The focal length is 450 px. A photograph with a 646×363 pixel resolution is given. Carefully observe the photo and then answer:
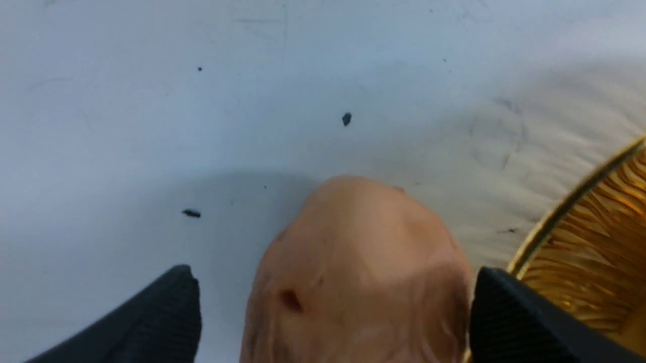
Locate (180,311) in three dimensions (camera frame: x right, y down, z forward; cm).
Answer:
(-3.3, 2.8, 10.4)

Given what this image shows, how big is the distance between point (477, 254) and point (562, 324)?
87 millimetres

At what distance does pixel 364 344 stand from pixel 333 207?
0.118 feet

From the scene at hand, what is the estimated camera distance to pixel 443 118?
163 mm

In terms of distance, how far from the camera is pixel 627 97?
6.44 inches

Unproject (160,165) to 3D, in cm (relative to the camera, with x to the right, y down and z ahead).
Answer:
(-5.8, -0.8, 16.1)

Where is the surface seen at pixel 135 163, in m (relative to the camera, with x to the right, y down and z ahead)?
(-0.067, -0.009, 0.161)

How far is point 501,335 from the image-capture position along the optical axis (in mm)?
101

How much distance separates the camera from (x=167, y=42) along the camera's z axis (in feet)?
0.506

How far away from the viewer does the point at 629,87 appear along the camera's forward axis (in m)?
0.163

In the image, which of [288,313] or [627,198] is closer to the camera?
[288,313]

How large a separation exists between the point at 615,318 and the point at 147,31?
7.85 inches

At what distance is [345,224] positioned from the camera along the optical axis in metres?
0.115

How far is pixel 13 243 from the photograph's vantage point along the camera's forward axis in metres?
0.164

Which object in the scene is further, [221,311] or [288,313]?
[221,311]

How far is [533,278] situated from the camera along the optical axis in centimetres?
16.4

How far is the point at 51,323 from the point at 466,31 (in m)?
0.184

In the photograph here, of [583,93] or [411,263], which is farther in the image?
[583,93]

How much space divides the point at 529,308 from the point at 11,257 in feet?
0.561

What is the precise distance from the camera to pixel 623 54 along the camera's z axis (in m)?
0.161

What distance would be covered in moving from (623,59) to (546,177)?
48 mm
